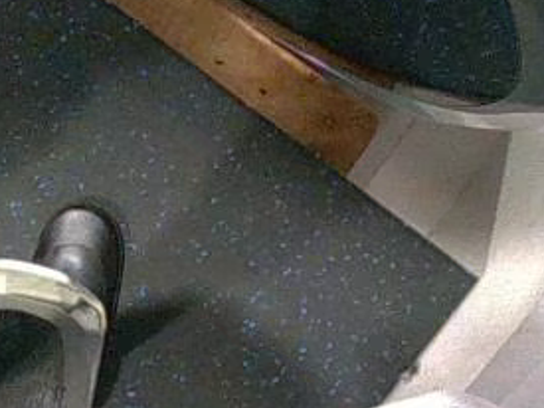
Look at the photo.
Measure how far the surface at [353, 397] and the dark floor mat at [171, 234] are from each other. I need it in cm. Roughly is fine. I get 20 centimetres.
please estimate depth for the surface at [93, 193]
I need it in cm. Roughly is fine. Estimated at 62 centimetres.
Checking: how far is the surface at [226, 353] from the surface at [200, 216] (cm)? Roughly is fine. About 11 centimetres.
